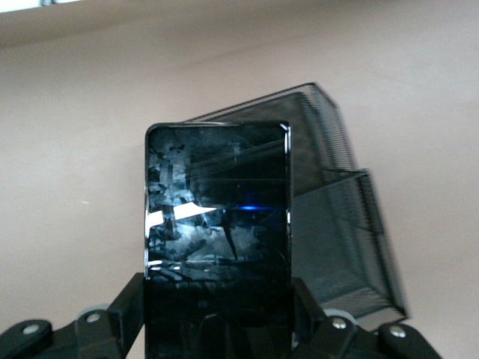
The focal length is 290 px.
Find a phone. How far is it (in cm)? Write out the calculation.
Location: (218, 179)
Edges: (145, 240), (289, 239)
Size in pixels = √((289 - 145)² + (240 - 239)²) = 144 px
Real size ≈ 7.2 cm
Depth = focal length × real size / size in pixels = 290 × 7.2 / 144 = 14.5 cm
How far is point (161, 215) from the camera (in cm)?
14.4
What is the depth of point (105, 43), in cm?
44.6
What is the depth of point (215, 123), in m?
0.146
